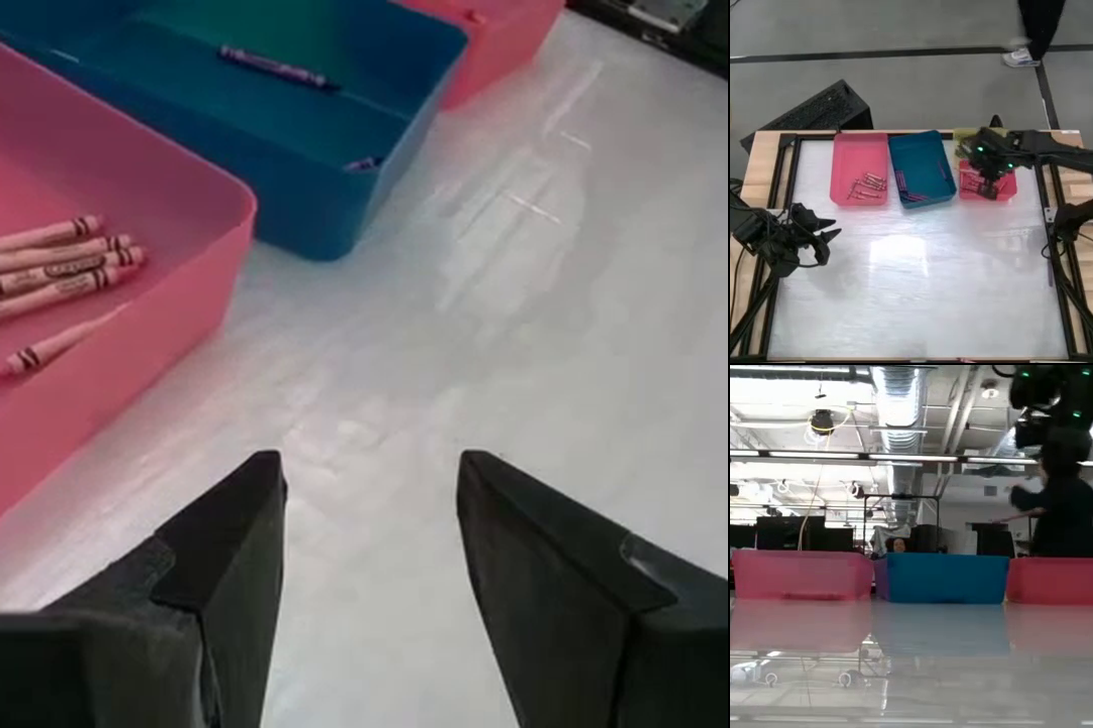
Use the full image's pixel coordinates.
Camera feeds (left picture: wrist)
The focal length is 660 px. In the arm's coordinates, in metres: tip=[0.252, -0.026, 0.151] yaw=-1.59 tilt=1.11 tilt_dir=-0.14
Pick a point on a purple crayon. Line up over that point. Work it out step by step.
Purple crayon: pixel (273, 65)
Going straight down, the gripper lands at: (239, 724)
Error right in the image ≈ -0.013 m, after correcting for the viewing angle (in raw pixels, the point is right of the landing spot)
Error up in the image ≈ 0.420 m
Image right, in the arm's axes = (cos(yaw), sin(yaw)) = (cos(-1.59), sin(-1.59)) = (-0.019, -1.000)
Image up, in the arm's axes = (-sin(yaw), cos(yaw)) = (1.000, -0.019)
Move = error right × image right + error up × image up = -0.013 × (-0.019, -1.000) + 0.420 × (1.000, -0.019) = (0.420, 0.005) m
Target = tip + move = (0.252, -0.026) + (0.420, 0.005) = (0.672, -0.021) m
Length of the move = √(0.420² + 0.005²) = 0.420 m
Lined up before the move (within 0.02 m)? 0.420 ≥ 0.02, so no
